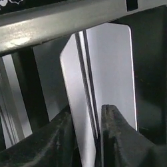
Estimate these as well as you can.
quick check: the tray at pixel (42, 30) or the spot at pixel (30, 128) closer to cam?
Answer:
The tray at pixel (42, 30).
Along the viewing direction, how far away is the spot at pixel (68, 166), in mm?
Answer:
About 128 millimeters.
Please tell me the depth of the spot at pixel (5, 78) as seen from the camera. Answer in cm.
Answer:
About 14.6 centimeters.
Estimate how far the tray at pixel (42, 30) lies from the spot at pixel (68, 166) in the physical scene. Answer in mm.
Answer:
About 75 millimeters.
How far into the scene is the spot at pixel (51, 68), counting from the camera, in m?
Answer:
About 0.152 meters.
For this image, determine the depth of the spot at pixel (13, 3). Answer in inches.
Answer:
About 5.9 inches.
